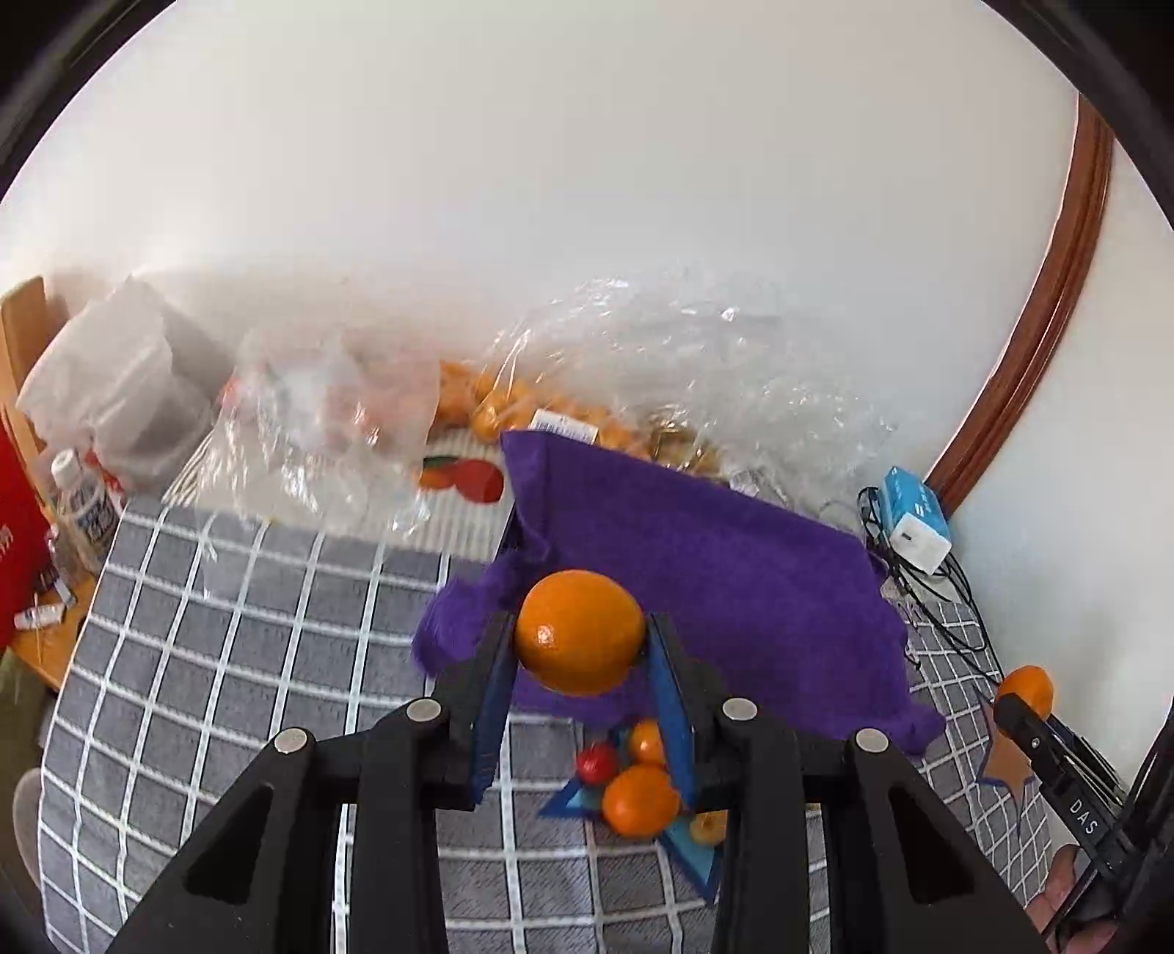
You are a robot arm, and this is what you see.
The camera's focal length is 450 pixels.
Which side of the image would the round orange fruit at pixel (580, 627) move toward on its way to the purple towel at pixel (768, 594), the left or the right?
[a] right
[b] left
[a]

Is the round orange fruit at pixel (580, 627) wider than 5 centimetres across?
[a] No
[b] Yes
[a]

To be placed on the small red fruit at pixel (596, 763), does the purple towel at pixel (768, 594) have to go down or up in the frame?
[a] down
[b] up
[a]

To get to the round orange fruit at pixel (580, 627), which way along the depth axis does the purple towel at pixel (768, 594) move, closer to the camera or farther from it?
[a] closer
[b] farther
[a]

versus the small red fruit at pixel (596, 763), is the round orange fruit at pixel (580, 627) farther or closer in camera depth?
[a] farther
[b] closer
[b]

